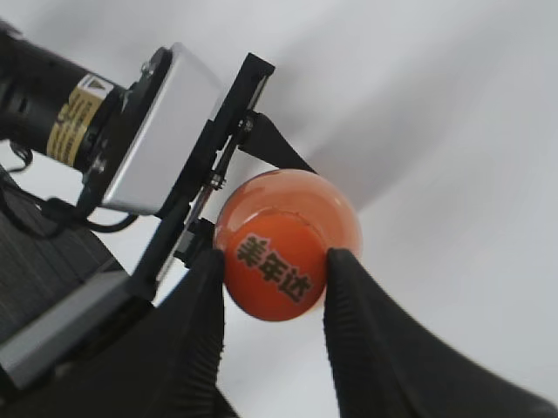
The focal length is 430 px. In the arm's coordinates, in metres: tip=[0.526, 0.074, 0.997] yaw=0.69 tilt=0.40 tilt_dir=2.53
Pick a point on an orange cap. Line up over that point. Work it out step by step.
Orange cap: at (275, 271)
Where the gripper would land: (276, 282)
Gap right in the image ≈ 0.000 m
Gap up in the image ≈ 0.005 m
Image right, in the arm's axes = (cos(yaw), sin(yaw)) = (cos(0.69), sin(0.69)) = (0.771, 0.637)
Image up, in the arm's axes = (-sin(yaw), cos(yaw)) = (-0.637, 0.771)
Move = gap right × image right + gap up × image up = 0.000 × (0.771, 0.637) + 0.005 × (-0.637, 0.771) = (-0.003, 0.004) m
Target = tip + move = (0.526, 0.074) + (-0.003, 0.004) = (0.523, 0.078) m
Distance to move = √((-0.003)² + 0.004²) = 0.005 m
Lined up already (within 0.02 m)? 0.005 < 0.02, so yes
